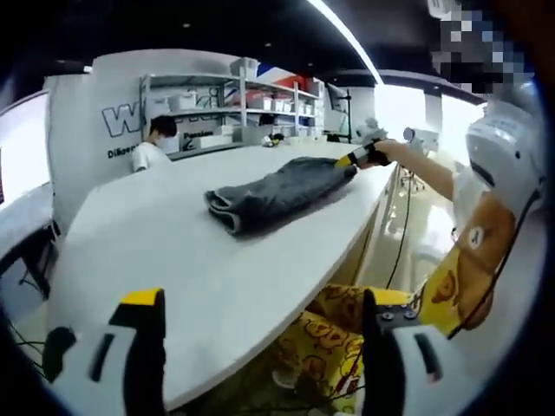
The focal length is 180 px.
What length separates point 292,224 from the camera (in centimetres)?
31.1

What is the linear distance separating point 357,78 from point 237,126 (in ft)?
16.135

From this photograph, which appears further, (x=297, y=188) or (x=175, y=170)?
(x=175, y=170)

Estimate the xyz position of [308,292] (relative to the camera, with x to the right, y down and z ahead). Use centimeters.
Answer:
(3.6, 8.8, 17.7)

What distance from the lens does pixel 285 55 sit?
3.628 metres

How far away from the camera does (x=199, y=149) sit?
248.7cm

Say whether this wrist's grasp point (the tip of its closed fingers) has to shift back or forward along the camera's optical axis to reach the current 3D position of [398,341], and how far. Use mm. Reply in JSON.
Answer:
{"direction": "back", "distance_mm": 77}

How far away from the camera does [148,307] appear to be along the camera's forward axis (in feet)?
0.229

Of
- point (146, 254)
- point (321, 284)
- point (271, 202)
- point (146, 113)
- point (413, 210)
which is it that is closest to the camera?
point (321, 284)

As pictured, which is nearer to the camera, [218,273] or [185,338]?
[185,338]

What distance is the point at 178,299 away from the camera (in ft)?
0.539

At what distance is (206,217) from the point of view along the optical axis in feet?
1.133

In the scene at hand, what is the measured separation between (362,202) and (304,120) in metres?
4.918

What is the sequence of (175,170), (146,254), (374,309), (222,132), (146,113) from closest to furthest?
(374,309), (146,254), (175,170), (146,113), (222,132)

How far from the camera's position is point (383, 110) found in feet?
14.873

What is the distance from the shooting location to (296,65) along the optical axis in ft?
13.588

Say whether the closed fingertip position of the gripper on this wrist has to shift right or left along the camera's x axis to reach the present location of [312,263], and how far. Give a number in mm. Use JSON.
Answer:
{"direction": "right", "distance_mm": 51}

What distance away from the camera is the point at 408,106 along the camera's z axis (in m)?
3.832

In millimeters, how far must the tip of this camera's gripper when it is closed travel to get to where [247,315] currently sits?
64

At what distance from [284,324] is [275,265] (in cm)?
8.3

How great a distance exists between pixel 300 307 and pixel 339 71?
6.757 meters

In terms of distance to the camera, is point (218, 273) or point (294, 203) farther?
point (294, 203)

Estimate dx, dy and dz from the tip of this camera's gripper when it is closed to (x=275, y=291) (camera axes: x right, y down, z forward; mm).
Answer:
(4, 37, 57)

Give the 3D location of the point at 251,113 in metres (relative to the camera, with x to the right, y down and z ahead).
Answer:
(-0.475, -2.046, 3.536)

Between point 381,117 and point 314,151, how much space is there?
5.408 meters

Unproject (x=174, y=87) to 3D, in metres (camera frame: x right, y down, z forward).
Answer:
(-1.787, -2.197, 2.379)

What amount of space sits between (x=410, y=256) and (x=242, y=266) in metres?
1.816
